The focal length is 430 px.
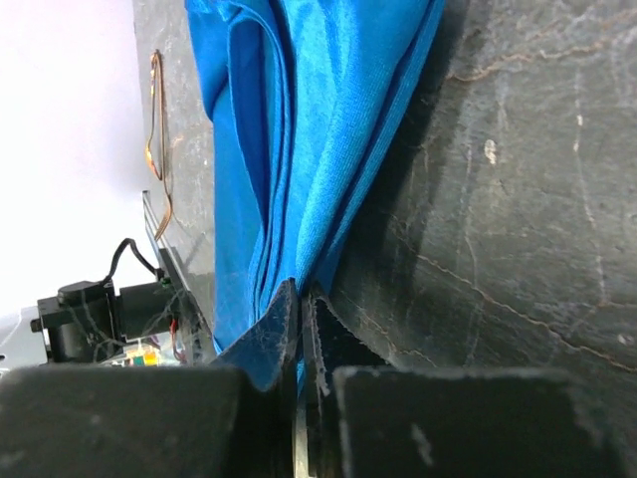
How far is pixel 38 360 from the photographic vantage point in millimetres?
423

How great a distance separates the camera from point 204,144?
0.327 metres

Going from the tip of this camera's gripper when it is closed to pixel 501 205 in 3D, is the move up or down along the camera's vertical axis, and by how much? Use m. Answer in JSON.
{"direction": "up", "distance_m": 0.025}

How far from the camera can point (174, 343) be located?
0.528 m

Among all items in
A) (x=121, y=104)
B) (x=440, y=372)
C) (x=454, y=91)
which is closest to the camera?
(x=440, y=372)

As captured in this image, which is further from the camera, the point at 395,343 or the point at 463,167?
the point at 395,343

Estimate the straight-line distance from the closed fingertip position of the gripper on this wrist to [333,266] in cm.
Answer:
1.5

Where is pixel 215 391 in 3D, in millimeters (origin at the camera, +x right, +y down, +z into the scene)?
(-8, 12, 33)

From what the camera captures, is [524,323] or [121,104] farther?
[121,104]

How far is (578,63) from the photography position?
0.260ft

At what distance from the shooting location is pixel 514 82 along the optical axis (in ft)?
0.299

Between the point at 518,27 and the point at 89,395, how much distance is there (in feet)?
0.322

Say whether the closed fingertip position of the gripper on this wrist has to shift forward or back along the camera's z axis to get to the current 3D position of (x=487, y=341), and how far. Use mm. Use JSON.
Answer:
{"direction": "back", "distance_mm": 43}

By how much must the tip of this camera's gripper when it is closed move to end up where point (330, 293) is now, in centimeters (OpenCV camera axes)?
(1.1, 0.5, 2.6)

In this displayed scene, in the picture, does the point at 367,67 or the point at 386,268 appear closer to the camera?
the point at 367,67

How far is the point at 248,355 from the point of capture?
82mm

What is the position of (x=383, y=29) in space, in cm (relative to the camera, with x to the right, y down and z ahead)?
(1.6, -5.1, 10.4)

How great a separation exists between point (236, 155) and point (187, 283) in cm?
28.4

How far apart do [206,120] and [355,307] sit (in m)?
0.213

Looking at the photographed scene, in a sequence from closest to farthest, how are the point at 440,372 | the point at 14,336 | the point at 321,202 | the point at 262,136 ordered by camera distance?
1. the point at 440,372
2. the point at 321,202
3. the point at 262,136
4. the point at 14,336

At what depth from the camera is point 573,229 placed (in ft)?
0.276

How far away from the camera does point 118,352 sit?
0.482 meters

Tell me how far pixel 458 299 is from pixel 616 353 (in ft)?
0.127

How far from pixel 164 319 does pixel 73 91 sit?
0.404 metres

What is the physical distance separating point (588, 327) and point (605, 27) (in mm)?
54

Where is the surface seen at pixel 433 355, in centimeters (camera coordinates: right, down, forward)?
(3.3, 3.4, 12.5)

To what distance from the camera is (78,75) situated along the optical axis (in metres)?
0.641
